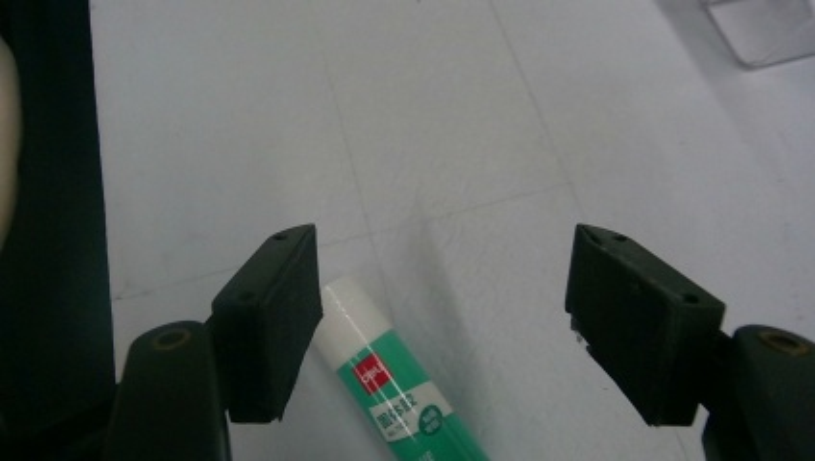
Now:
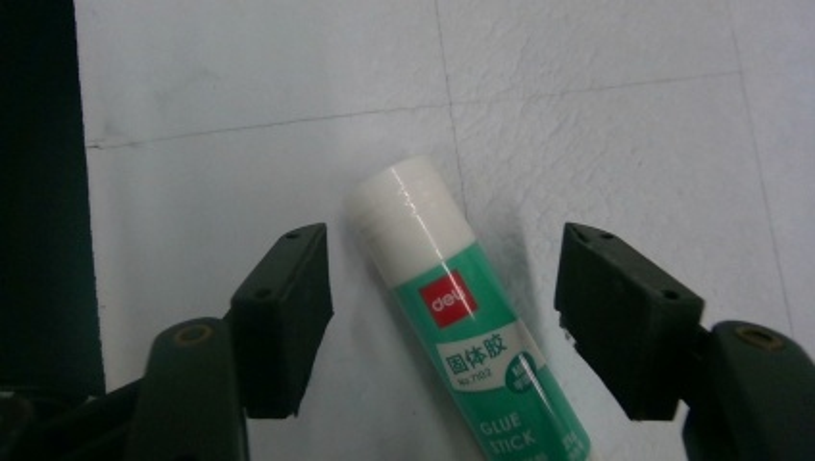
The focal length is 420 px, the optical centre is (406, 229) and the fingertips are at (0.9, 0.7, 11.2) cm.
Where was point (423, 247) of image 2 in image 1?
[353, 337]
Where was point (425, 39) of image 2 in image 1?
[348, 191]
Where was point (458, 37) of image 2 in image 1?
[370, 187]
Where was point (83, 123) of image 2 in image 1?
[109, 283]
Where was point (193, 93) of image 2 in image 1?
[188, 250]
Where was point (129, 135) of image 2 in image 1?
[143, 286]
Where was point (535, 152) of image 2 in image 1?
[435, 259]
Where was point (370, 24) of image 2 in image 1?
[309, 187]
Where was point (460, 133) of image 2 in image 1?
[379, 253]
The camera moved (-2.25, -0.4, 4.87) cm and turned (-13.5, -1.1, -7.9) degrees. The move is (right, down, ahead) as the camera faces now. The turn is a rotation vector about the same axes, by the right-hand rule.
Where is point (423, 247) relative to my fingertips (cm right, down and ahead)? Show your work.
Same point in image 1: (353, 337)
Lens distortion: small
Corrected for the turn = (353, 337) rotated by (13.5, 1.1, 7.9) degrees = (355, 229)
Disparity in x = 355 - 423 = -68 px
Pixels from centre = 355 - 406 = -51 px
Depth = (focal length * move right - pixels from centre * move ahead) / disparity = (420 * (-2.25) - (-51) * 4.87) / (-68) = (-945 - (-248.37)) / (-68) = -696.63 / (-68) = 10.2 cm
Right of the camera = (x - centre x) * depth / focal length = (423 - 406) * 10.2 / 420 = 0.4 cm
Down from the camera = (y - centre y) * depth / focal length = (247 - 229) * 10.2 / 420 = 0.4 cm
From the fingertips = (right, down, depth) - fingertips = (0.4, 0.4, 10.2) - (0.9, 0.7, 11.2) = (-0.5, -0.3, -1.0) cm
If I closed now, would that point be between the fingertips? yes
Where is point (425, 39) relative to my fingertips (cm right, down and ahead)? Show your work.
Same point in image 1: (348, 191)
Lens distortion: small
Corrected for the turn = (348, 191) rotated by (13.5, 1.1, 7.9) degrees = (366, 80)
Disparity in x = 366 - 425 = -59 px
Pixels from centre = 366 - 406 = -40 px
Depth = (focal length * move right - pixels from centre * move ahead) / disparity = (420 * (-2.25) - (-40) * 4.87) / (-59) = (-945 - (-194.8)) / (-59) = -750.2 / (-59) = 12.7 cm
Right of the camera = (x - centre x) * depth / focal length = (425 - 406) * 12.7 / 420 = 0.6 cm
Down from the camera = (y - centre y) * depth / focal length = (39 - 229) * 12.7 / 420 = -5.7 cm
From the fingertips = (right, down, depth) - fingertips = (0.6, -5.7, 12.7) - (0.9, 0.7, 11.2) = (-0.3, -6.4, 1.5) cm
If I closed now, would that point be between the fingertips? no
